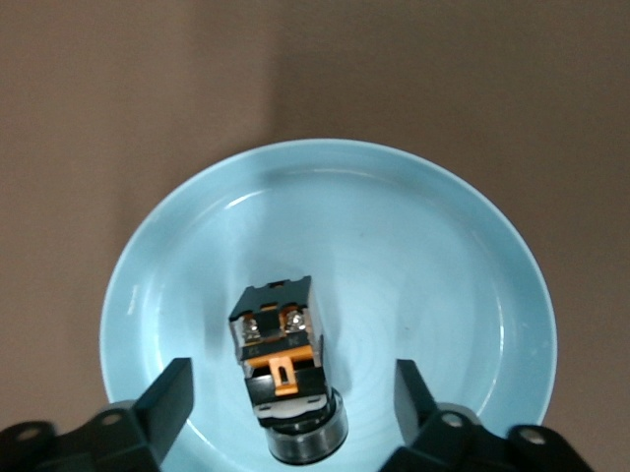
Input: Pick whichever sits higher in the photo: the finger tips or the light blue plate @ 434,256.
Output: the light blue plate @ 434,256
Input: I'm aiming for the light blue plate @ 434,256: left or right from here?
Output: right
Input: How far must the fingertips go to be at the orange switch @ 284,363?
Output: 3 cm
